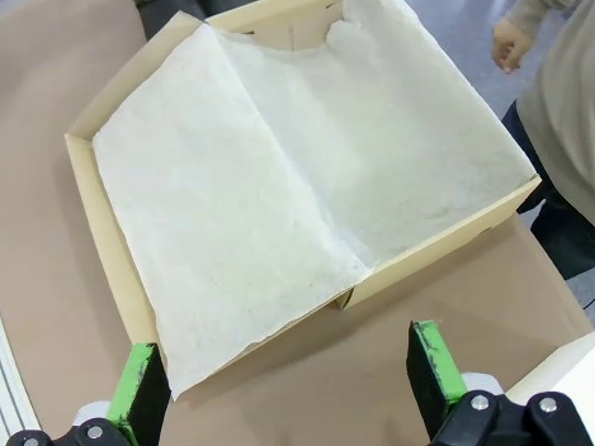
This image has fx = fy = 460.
Input: Tell me if the surface at (x=83, y=295) is farther away than the surface at (x=378, y=124).
1) Yes
2) No
Output: 2
Input: Distance of the surface at (x=387, y=189) relative to the tan box @ (x=94, y=195)?
1) 33.2 cm
2) 17.1 cm
Output: 1
Input: How far away does the surface at (x=297, y=175) sit from the point where this was shot?
1) 75.9 cm
2) 20.1 cm
3) 39.0 cm
Output: 3
Input: quick q: the surface at (x=555, y=437) farther from cam than the surface at (x=192, y=88)?
1) Yes
2) No
Output: 2
